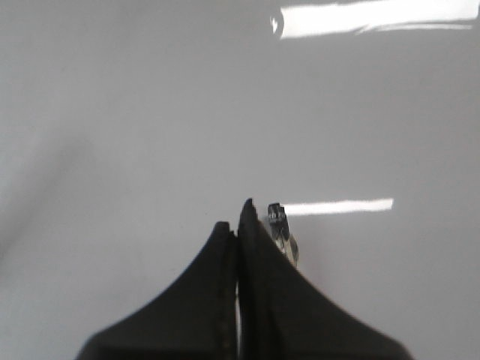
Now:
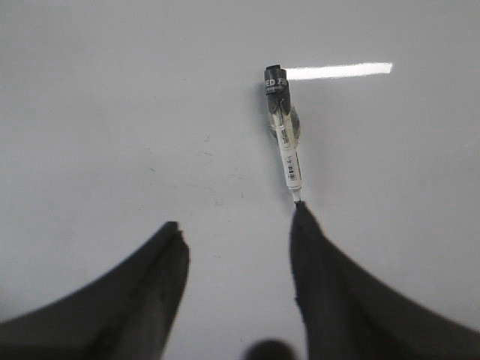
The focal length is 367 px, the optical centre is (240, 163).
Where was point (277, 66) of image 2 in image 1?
[277, 204]
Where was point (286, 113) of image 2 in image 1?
[286, 239]
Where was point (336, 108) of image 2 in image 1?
[326, 236]
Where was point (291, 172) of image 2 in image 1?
hidden
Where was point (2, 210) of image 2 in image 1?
[44, 326]
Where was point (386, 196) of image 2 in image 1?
[378, 315]
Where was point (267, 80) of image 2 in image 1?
[270, 214]
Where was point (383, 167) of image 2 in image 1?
[372, 287]
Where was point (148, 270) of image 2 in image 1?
on the gripper
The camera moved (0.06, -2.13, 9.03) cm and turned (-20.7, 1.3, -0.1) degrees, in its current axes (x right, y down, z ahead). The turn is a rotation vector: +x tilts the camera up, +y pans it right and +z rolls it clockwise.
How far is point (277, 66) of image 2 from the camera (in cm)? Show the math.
Match in image 1: (277, 204)
Lens distortion: small
Without the rotation = (277, 204) rotated by (20.7, -1.3, 0.1) degrees = (269, 69)
Disparity in x = 269 − 277 = -8 px, too small to triangulate
Depth ≈ 31.7 cm
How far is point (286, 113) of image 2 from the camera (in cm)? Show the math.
Match in image 1: (286, 239)
Lens distortion: small
Without the rotation = (286, 239) rotated by (20.7, -1.3, 0.1) degrees = (277, 105)
Disparity in x = 277 − 286 = -9 px, too small to triangulate
Depth ≈ 32.6 cm
